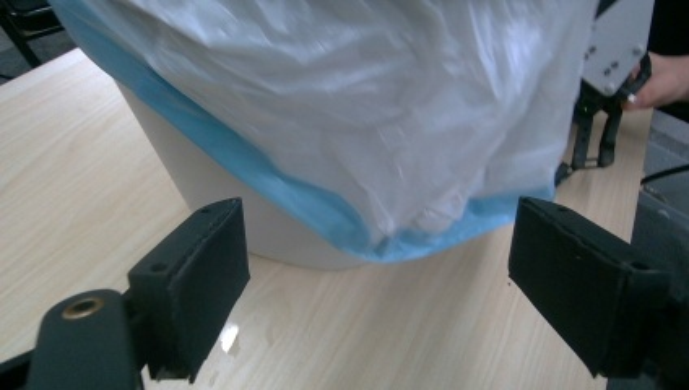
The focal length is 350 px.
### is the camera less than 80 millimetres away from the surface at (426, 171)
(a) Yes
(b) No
b

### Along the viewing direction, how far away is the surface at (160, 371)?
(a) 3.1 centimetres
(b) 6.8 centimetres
b

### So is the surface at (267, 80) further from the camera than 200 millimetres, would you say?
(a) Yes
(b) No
b

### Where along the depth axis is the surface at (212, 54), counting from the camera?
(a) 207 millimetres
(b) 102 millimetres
b

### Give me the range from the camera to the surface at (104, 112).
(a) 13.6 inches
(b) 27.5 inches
a

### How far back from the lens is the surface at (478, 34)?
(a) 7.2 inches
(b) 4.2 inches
b

